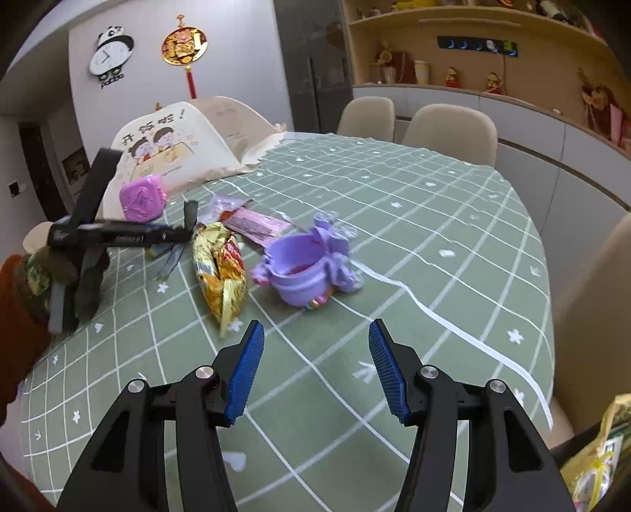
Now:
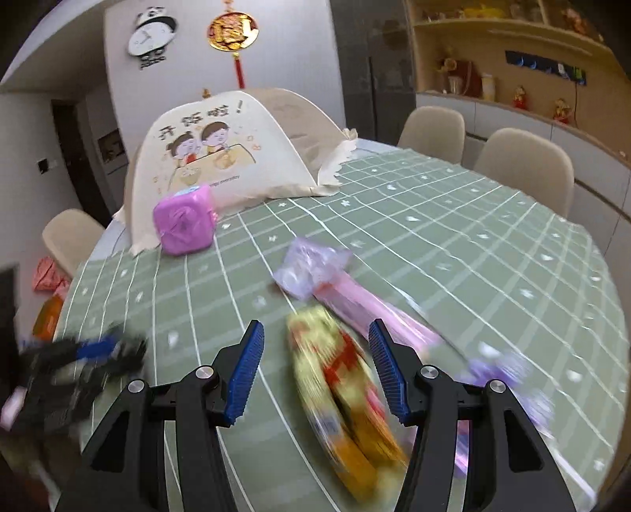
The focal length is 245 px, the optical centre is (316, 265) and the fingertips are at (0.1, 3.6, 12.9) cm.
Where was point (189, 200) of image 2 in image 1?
[144, 181]
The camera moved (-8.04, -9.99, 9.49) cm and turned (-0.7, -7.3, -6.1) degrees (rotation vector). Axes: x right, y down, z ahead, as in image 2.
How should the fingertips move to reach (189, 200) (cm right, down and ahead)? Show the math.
In image 1: (144, 181)
Lens distortion: too large to triangulate
Depth ≈ 28.2 cm
Right of the camera ≈ -16.7 cm
Down from the camera ≈ -8.6 cm
Offset = (right, down, depth) − fingertips = (-16.7, -8.6, 28.2) − (0.1, 3.6, 12.9) = (-16.8, -12.2, 15.3) cm
Would closing now pinch that exact spot? no
